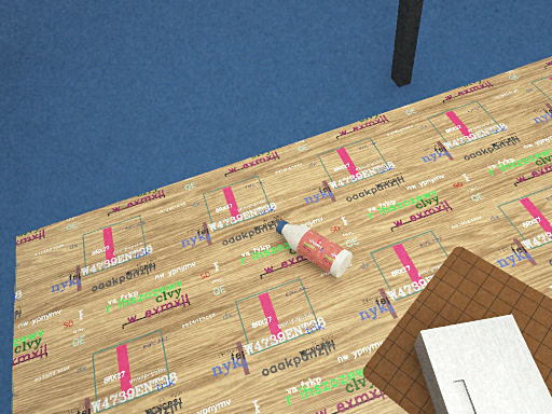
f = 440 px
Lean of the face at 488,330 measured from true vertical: 90 deg
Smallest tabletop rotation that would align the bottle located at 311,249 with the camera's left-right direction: 39 deg
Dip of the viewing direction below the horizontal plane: 54 deg
